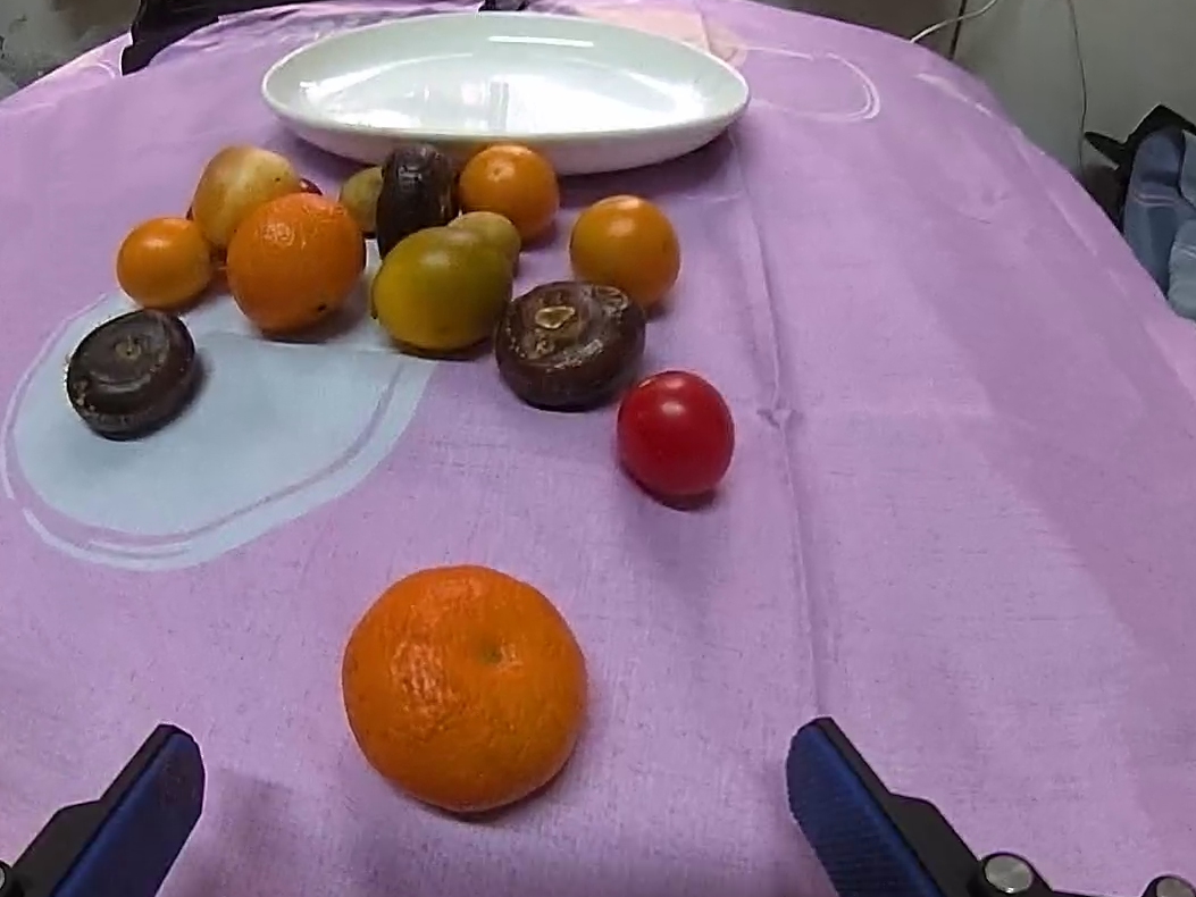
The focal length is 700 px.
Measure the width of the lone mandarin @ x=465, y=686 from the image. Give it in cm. 4.4
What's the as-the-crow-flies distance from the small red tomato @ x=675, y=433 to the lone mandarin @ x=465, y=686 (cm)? 8.1
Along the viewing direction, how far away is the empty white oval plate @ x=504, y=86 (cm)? 34.5
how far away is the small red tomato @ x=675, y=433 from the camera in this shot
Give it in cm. 15.8
